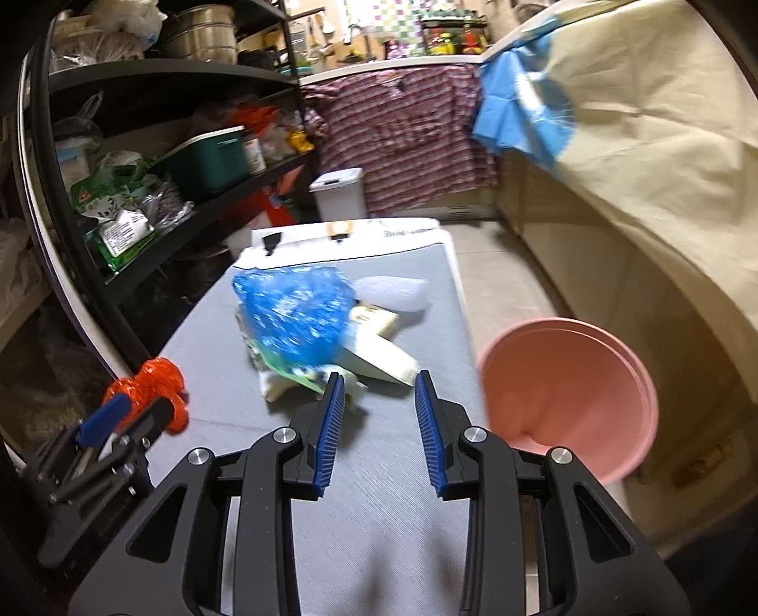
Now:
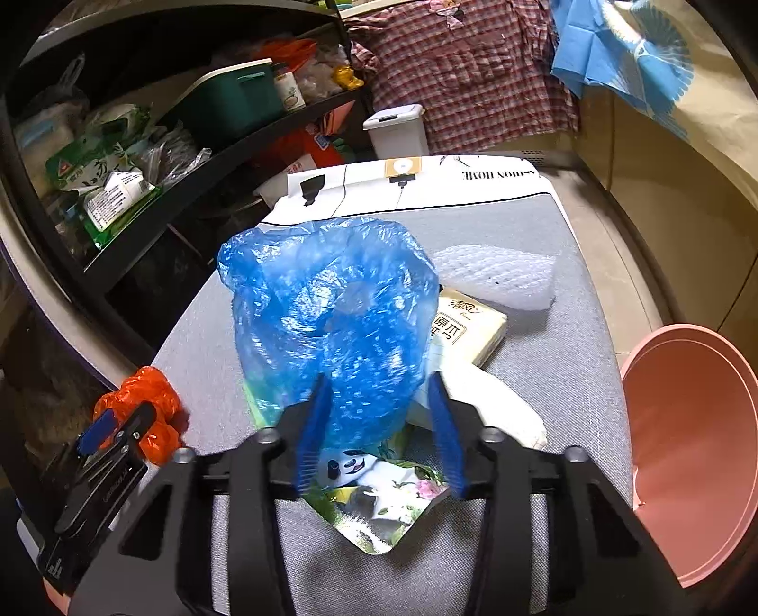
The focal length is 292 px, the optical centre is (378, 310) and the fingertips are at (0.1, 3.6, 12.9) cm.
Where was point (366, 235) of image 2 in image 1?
[317, 275]
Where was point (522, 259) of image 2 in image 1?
[403, 282]
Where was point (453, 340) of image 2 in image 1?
[363, 325]
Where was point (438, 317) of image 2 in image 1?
[355, 315]
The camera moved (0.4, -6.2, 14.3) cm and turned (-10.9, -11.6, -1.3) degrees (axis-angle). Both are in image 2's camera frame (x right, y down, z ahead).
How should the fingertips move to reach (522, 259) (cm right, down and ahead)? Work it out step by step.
In image 1: (403, 282)
Lens distortion: too large to triangulate
Depth by eye ~ 17.2 cm
Right of the camera ~ 9.4 cm
Down from the camera ~ -3.3 cm
From the fingertips = (right, down, depth) - fingertips = (9.4, -3.3, 17.2) - (0.1, 3.6, 12.9) = (9.3, -6.9, 4.3) cm
If I closed now, would that point be between the fingertips? no
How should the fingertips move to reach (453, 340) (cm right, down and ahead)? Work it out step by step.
In image 1: (363, 325)
Lens distortion: small
Corrected for the turn = (363, 325) rotated by (10.9, 11.6, 1.3) degrees = (423, 269)
Disparity in y = 269 - 340 = -71 px
Pixels from centre = 269 - 310 = -41 px
Depth = (focal length * move down - pixels from centre * move ahead) / disparity = (292 * (-6.2) - (-41) * 14.3) / (-71) = (-1810.4 - (-586.3)) / (-71) = -1224.1 / (-71) = 17.2 cm
Right of the camera = (x - centre x) * depth / focal length = (453 - 378) * 17.2 / 292 = 4.4 cm
Down from the camera = (y - centre y) * depth / focal length = (340 - 310) * 17.2 / 292 = 1.8 cm
From the fingertips = (right, down, depth) - fingertips = (4.4, 1.8, 17.2) - (0.1, 3.6, 12.9) = (4.3, -1.8, 4.3) cm
If I closed now, would that point be between the fingertips? no
